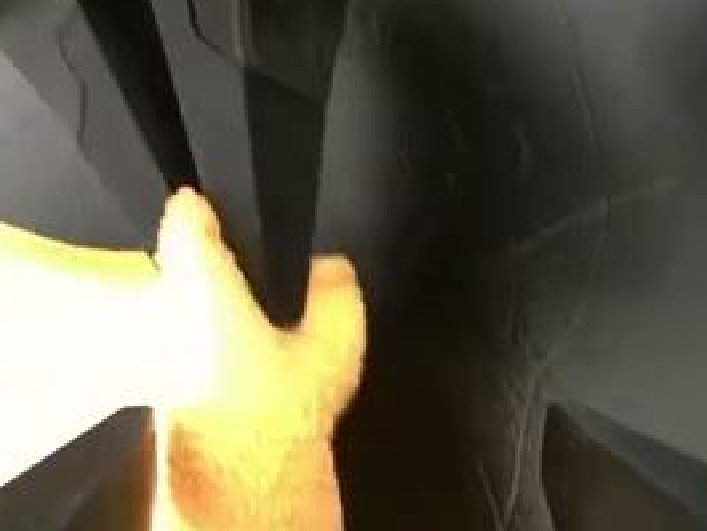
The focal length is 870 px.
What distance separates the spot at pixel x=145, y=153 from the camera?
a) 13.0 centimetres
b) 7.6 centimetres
a) 13.0 centimetres
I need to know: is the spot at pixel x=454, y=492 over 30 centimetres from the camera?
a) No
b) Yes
a) No
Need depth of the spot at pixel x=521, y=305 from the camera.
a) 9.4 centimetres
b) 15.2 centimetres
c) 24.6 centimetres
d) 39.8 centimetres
b) 15.2 centimetres
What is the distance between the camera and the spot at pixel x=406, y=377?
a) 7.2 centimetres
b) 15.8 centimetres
b) 15.8 centimetres
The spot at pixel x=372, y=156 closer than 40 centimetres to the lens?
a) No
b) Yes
b) Yes
